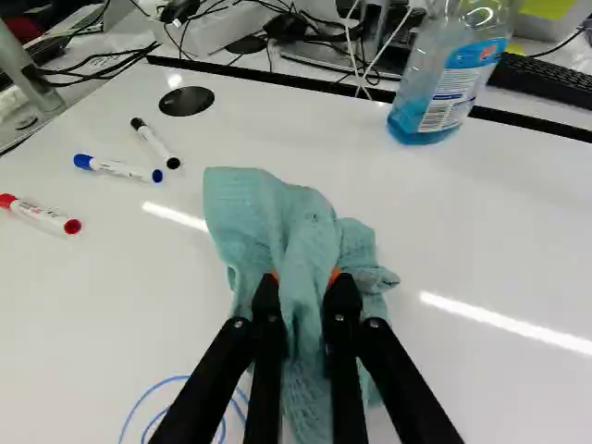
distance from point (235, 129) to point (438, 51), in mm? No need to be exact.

263 millimetres

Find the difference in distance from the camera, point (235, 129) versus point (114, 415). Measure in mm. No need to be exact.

173 millimetres

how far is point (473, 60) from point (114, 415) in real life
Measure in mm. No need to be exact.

443 millimetres

